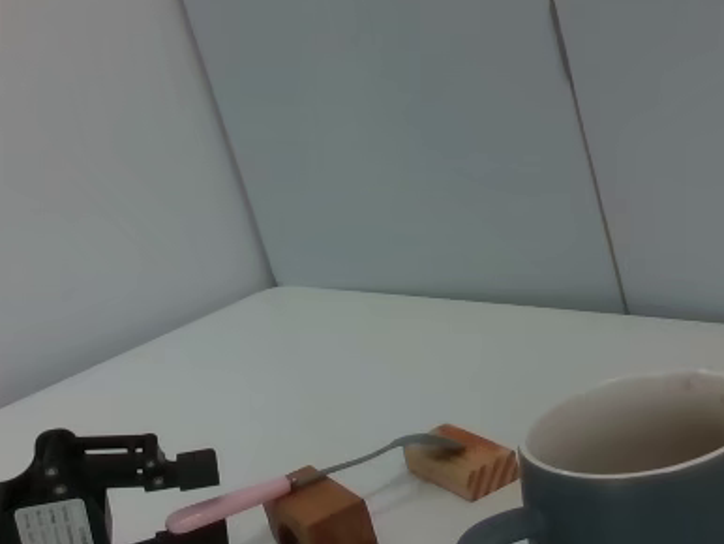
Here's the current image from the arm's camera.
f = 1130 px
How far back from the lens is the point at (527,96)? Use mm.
735 millimeters

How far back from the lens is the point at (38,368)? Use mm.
962 millimeters

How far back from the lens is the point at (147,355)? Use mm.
957 millimeters

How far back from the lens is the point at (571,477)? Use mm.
351 millimeters

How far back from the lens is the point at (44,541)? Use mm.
488 millimeters

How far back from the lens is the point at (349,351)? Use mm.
821 millimeters

